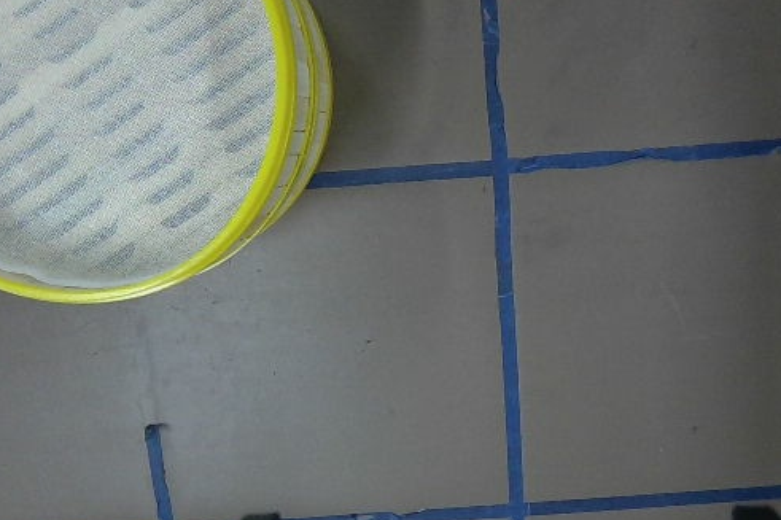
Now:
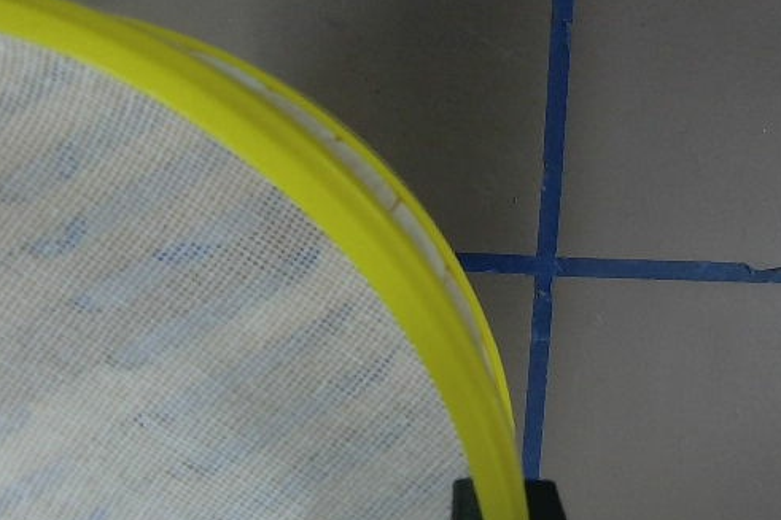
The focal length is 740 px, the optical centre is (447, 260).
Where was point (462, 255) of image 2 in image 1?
out of view
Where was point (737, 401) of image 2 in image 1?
out of view
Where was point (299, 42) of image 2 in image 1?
out of view
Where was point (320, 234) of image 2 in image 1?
out of view
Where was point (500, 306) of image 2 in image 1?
out of view
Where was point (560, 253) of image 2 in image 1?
out of view
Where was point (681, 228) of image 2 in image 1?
out of view
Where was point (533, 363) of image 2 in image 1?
out of view
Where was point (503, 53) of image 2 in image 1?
out of view
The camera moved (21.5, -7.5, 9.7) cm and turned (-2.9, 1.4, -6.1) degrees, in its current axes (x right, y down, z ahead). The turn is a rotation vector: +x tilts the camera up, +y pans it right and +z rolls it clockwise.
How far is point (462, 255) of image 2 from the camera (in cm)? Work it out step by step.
In image 1: out of view, so can't triangulate
Depth by eye ≈ 37.1 cm
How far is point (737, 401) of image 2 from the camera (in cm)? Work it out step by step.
In image 1: out of view, so can't triangulate
Depth by eye ≈ 38.9 cm
